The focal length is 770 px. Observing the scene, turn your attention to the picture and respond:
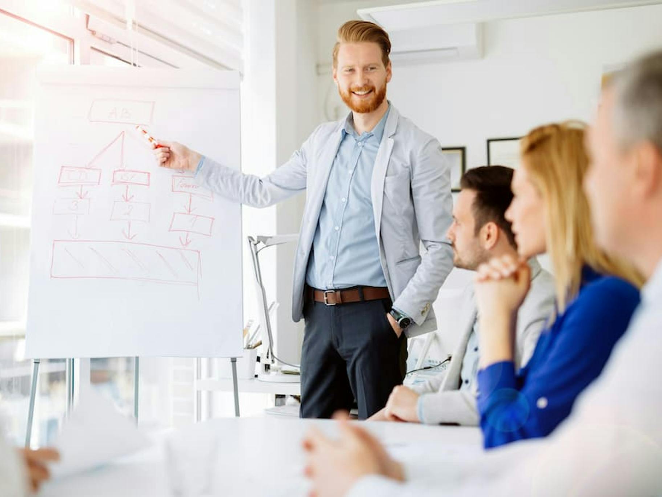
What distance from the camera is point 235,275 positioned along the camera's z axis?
2652 mm

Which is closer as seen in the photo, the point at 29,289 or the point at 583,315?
the point at 583,315

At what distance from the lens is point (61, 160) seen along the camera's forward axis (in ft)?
8.50

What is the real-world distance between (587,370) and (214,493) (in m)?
0.54

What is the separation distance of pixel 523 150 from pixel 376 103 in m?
1.33

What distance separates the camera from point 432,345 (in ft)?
12.6

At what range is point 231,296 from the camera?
104 inches

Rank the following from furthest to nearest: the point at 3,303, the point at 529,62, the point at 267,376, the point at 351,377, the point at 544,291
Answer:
the point at 529,62 > the point at 267,376 > the point at 3,303 > the point at 351,377 > the point at 544,291

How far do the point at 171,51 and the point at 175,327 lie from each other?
1.87m

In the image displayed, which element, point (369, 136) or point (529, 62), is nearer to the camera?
point (369, 136)

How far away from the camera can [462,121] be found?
5.11m

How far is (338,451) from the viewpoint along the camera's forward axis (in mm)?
899

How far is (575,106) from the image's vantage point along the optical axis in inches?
194

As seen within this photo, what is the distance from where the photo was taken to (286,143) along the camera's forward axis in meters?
4.61

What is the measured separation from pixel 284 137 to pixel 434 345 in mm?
1584

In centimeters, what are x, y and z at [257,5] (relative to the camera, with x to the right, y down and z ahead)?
(-43, -143, 451)

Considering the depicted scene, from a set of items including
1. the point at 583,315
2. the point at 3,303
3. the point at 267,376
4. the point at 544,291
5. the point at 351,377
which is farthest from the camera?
the point at 267,376

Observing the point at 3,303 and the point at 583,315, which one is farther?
the point at 3,303

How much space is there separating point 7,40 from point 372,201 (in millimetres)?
1588

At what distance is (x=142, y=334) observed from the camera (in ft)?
8.42

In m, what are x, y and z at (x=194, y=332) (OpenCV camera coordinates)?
(-0.46, 0.28, 2.61)

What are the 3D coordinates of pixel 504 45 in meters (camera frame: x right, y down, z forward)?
(1.13, -1.33, 5.02)

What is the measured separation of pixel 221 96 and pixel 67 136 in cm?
55
